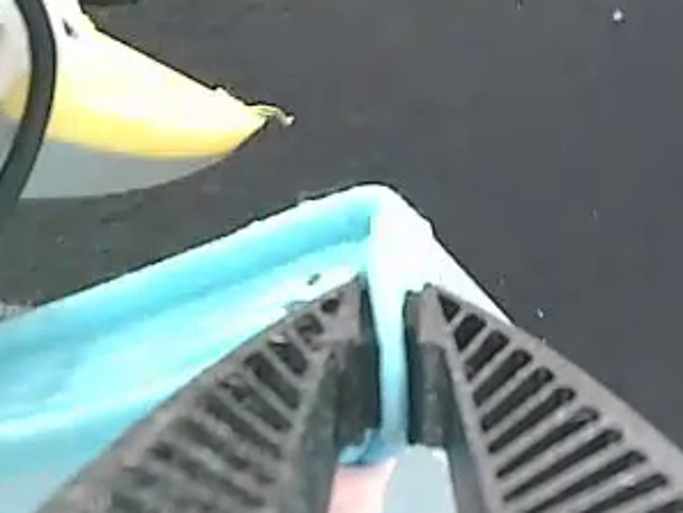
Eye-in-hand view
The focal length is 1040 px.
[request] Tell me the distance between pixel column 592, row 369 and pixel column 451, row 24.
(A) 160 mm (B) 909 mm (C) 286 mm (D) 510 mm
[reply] (A)
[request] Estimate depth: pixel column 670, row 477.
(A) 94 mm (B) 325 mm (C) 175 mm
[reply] (A)
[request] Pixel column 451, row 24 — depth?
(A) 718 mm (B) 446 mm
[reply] (B)
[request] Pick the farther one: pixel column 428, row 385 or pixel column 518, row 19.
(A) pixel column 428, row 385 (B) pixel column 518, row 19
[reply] (B)
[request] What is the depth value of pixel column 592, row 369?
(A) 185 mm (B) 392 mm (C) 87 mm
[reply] (B)
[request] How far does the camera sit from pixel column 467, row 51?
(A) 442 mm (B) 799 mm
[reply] (A)
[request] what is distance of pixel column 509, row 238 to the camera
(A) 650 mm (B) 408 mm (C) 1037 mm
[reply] (B)
